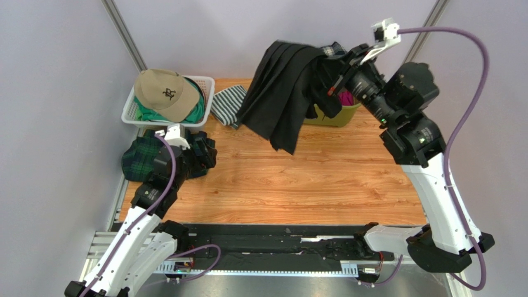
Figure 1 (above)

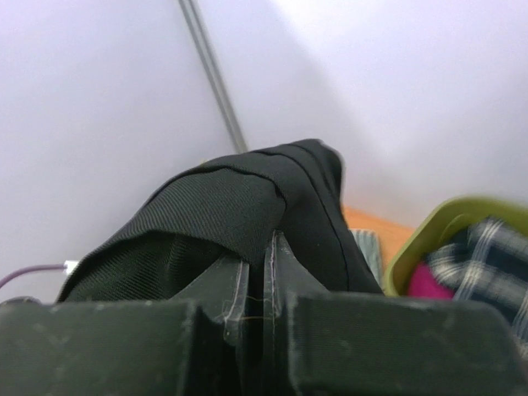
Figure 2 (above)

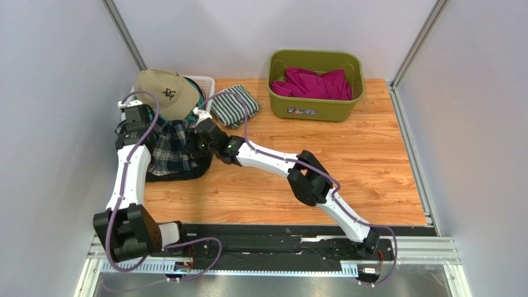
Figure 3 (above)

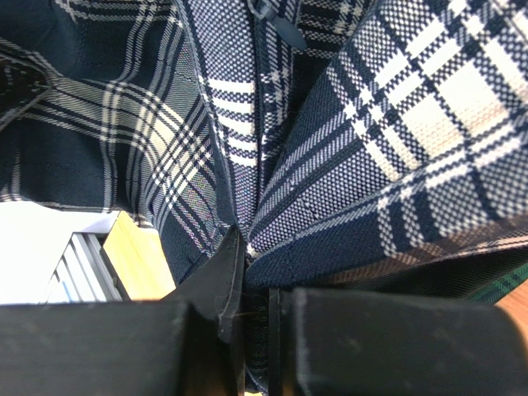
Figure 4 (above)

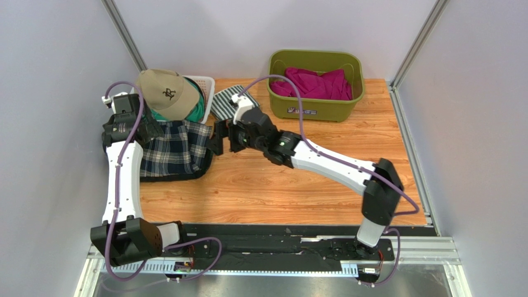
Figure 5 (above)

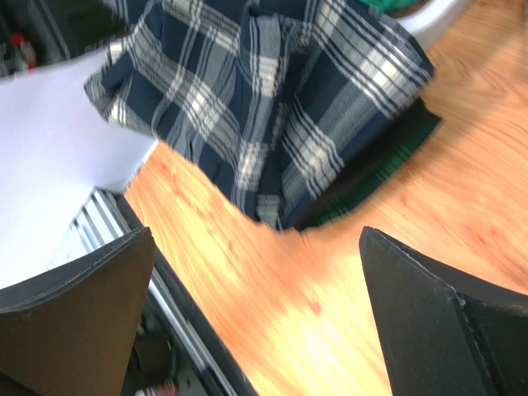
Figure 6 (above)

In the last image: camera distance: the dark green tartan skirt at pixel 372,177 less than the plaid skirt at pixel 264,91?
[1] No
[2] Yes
[1] No
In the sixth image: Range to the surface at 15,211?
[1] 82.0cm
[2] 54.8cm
[2] 54.8cm
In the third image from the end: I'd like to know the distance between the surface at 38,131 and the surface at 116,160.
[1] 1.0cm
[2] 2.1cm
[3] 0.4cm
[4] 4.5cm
[4] 4.5cm
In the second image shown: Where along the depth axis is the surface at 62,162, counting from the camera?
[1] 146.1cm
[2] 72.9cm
[2] 72.9cm
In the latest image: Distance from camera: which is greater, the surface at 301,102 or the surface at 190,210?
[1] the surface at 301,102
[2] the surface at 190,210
[2] the surface at 190,210
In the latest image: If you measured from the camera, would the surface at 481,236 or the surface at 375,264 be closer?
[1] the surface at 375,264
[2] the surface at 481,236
[1] the surface at 375,264
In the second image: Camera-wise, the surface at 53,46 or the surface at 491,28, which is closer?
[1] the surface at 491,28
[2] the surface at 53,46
[1] the surface at 491,28
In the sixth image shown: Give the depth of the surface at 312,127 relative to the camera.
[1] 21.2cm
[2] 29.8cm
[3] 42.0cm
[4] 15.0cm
[2] 29.8cm
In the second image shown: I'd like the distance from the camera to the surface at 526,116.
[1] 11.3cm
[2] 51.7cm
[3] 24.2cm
[2] 51.7cm
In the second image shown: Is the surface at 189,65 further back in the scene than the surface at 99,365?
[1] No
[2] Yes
[2] Yes
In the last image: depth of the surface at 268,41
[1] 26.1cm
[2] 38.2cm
[1] 26.1cm
